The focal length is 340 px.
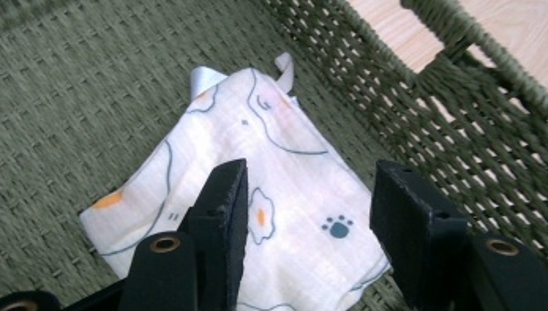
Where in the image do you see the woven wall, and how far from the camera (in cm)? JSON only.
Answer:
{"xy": [454, 95], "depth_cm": 16.7}

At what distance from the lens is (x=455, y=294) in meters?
0.072

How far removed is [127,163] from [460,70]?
19.5cm

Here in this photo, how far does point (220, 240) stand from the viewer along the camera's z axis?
73 millimetres

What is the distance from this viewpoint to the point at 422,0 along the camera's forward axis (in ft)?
0.490

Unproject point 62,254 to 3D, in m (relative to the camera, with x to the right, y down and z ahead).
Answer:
(-0.123, 0.058, 0.198)

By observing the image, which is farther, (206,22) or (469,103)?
(206,22)

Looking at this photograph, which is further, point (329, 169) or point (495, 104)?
point (329, 169)

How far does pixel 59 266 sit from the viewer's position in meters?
0.196

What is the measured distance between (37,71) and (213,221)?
0.740ft

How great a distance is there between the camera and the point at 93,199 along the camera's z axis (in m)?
0.210

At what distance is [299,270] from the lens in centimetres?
19.3

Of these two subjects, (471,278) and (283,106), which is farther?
(283,106)

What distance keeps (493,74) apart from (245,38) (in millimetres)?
170

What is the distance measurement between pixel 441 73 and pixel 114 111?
0.197 meters

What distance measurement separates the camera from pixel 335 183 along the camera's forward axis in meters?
0.211

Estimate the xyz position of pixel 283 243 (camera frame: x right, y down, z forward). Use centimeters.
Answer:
(0.6, 5.1, 19.7)

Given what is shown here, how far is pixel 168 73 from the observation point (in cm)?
24.3
